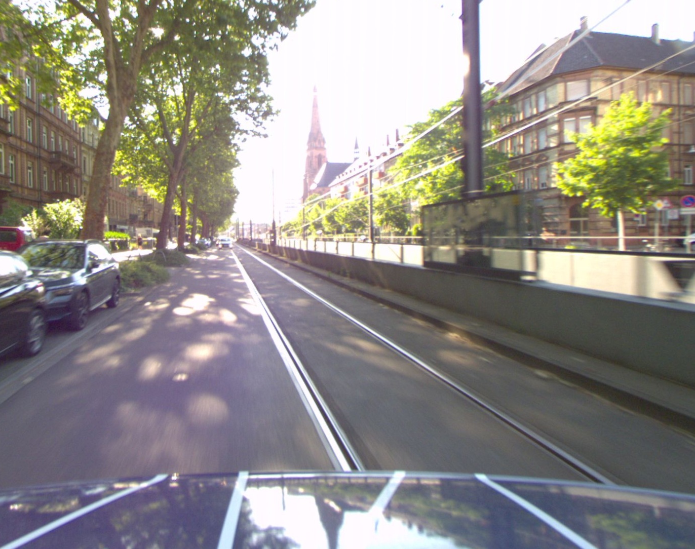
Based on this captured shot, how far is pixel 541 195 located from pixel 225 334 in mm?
47392

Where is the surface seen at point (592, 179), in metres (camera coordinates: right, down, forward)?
(13.01, -5.39, 28.95)

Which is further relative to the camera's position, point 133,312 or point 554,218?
point 554,218

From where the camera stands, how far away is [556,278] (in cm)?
1854

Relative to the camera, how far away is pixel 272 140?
2968 cm

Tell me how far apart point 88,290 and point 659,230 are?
5310 cm

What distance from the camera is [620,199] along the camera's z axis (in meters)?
27.9

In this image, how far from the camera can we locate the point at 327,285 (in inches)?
581

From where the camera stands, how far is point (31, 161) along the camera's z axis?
107 feet

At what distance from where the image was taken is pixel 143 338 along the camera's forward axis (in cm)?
716

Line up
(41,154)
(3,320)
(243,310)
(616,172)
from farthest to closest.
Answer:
1. (41,154)
2. (616,172)
3. (243,310)
4. (3,320)

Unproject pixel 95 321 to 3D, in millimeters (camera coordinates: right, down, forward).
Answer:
(-5058, 971, 8468)

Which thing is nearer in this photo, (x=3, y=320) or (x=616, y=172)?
(x=3, y=320)

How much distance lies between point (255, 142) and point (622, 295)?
71.9 feet

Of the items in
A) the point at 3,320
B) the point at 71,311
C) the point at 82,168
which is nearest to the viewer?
the point at 3,320

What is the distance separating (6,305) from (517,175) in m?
54.0

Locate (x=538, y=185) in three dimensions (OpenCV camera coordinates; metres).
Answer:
(17.78, -8.87, 50.01)

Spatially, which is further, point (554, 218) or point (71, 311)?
point (554, 218)

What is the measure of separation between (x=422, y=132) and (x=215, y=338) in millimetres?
49203

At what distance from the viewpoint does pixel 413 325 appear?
842 centimetres

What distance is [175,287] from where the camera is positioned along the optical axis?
1437cm

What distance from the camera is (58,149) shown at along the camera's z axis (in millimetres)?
37881

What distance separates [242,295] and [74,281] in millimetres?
6090
